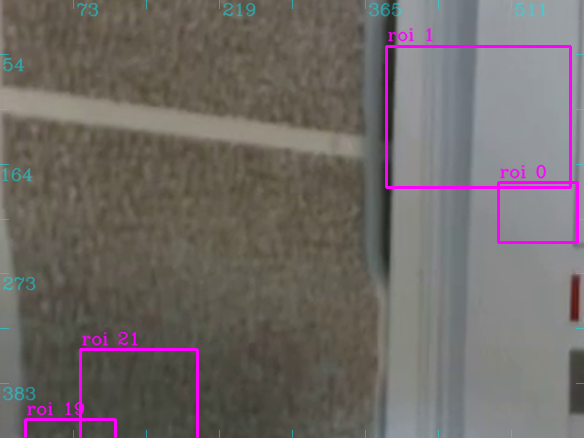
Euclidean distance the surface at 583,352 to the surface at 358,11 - 0.05m
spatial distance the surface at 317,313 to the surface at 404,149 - 0.02m
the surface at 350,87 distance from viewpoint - 0.14m
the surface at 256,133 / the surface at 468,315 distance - 0.03m
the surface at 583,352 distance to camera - 0.14m
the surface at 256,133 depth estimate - 0.13m
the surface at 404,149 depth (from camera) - 0.14m
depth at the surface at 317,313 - 0.13m
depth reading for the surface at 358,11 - 0.14m
